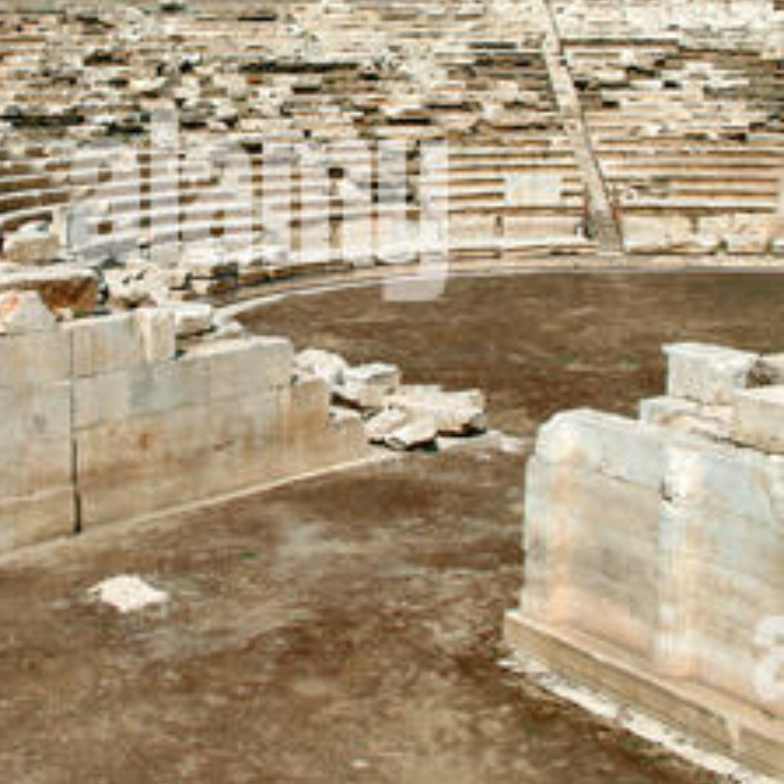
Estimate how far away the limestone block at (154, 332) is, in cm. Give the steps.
Opposite edges: (153, 307), (158, 363)
True size: about 32.9 cm
Apparent size = sqrt((158 - 153)^2 + (363 - 307)^2) = 56 px
Focal length: about 1430 px
Depth = focal length * true size / apparent size = 1430 * 32.9 / 56 = 840.1 cm
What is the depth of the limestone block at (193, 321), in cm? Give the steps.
Opposite edges: (173, 322), (223, 322)
True size: about 32.3 cm
Apparent size = 223 - 173 = 50 px
Depth = focal length * true size / apparent size = 1430 * 32.3 / 50 = 923.8 cm
